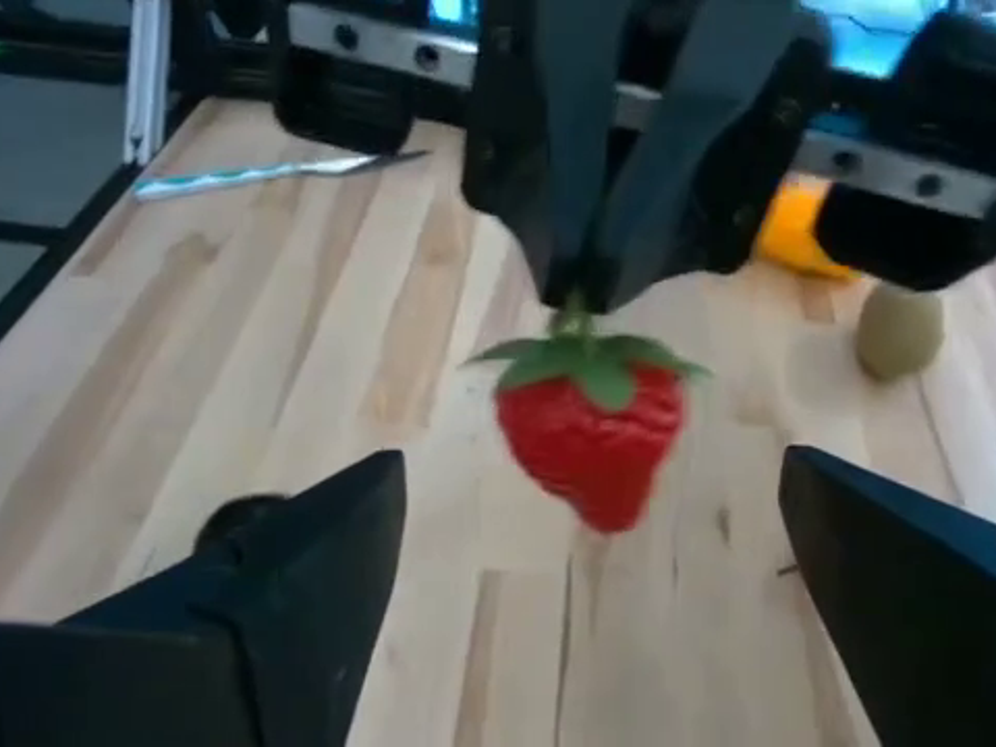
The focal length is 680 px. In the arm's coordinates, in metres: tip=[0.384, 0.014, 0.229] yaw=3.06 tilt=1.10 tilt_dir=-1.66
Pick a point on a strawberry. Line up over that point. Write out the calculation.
Strawberry: pixel (592, 432)
Spot straight below the gripper: (610, 493)
Offset right in the image ≈ -0.003 m
Offset up in the image ≈ 0.007 m
Image right, in the arm's axes = (cos(yaw), sin(yaw)) = (cos(3.06), sin(3.06)) = (-0.997, 0.082)
Image up, in the arm's axes = (-sin(yaw), cos(yaw)) = (-0.082, -0.997)
Move = offset right × image right + offset up × image up = -0.003 × (-0.997, 0.082) + 0.007 × (-0.082, -0.997) = (0.002, -0.007) m
Target = tip + move = (0.384, 0.014) + (0.002, -0.007) = (0.386, 0.007) m
Distance to move = √(0.002² + (-0.007)²) = 0.007 m
Lined up to begin with (within 0.02 m)? 0.007 < 0.02, so yes
